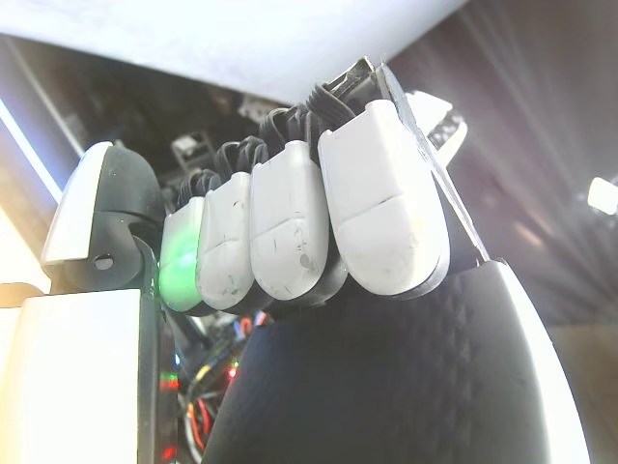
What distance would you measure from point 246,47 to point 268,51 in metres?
0.048

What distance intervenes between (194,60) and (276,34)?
0.402 ft

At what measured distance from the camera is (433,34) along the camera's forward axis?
0.706 metres

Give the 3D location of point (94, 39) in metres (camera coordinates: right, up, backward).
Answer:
(-0.209, 0.183, -0.274)

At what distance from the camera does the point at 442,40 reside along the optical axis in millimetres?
708

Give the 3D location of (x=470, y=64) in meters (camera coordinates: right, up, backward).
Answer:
(0.317, 0.413, -0.715)

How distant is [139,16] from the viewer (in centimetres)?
28.2

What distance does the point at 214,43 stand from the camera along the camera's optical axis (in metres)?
0.377

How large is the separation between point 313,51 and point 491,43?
1.376 feet

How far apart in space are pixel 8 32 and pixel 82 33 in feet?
0.172

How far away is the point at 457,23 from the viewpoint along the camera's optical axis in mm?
680

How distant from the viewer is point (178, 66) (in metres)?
0.375

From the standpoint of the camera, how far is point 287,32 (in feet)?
1.453

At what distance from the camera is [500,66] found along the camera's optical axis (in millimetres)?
697

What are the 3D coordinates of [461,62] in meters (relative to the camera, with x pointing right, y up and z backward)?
(0.297, 0.420, -0.721)

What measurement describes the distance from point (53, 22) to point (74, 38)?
0.076 ft

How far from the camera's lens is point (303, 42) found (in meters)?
0.490
